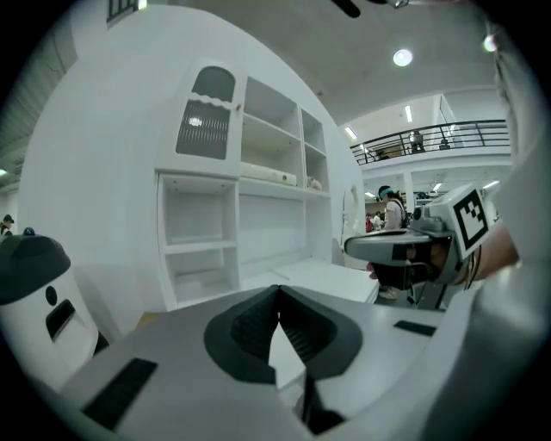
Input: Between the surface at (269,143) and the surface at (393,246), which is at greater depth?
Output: the surface at (269,143)
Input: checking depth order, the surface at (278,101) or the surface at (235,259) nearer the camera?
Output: the surface at (235,259)
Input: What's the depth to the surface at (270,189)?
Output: roughly 0.677 m
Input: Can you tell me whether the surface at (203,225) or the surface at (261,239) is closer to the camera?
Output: the surface at (203,225)
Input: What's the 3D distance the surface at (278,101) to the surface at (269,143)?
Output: roughly 0.329 m
